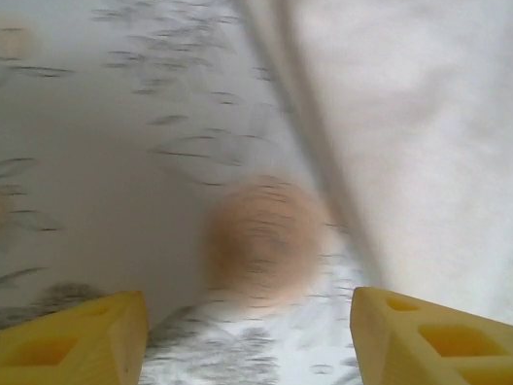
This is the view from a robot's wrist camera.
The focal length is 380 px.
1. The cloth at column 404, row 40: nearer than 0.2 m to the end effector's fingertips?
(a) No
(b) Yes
b
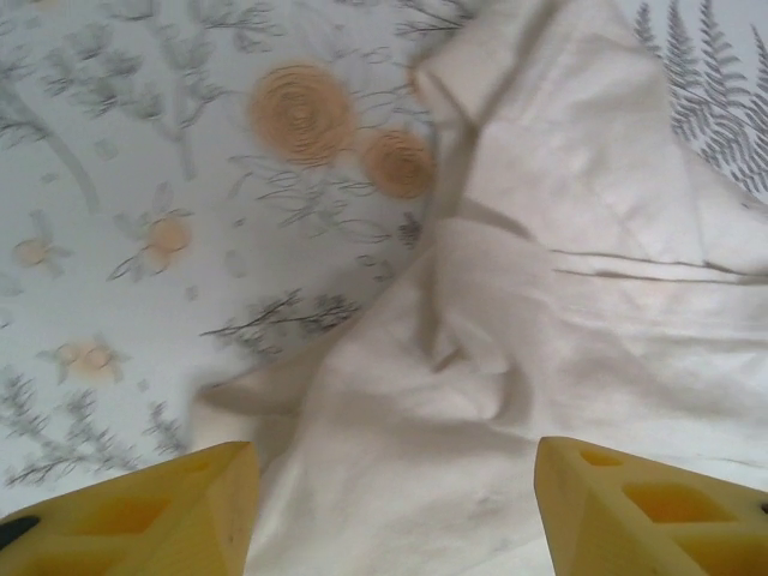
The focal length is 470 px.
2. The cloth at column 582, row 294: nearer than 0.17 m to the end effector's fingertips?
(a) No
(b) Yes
b
